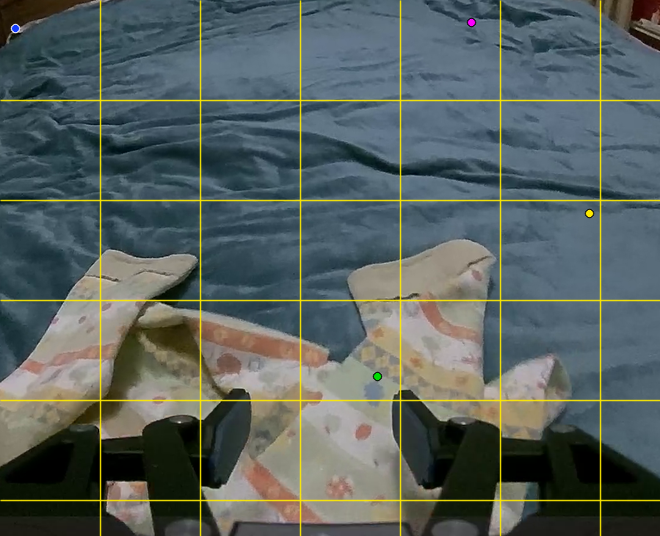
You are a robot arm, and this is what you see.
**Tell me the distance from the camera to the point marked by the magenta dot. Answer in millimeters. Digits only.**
1041

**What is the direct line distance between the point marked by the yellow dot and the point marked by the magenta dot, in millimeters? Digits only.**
901

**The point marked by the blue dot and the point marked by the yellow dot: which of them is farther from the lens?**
point marked by the blue dot

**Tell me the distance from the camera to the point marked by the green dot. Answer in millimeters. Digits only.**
215

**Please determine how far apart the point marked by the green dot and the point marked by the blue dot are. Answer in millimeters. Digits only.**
1804

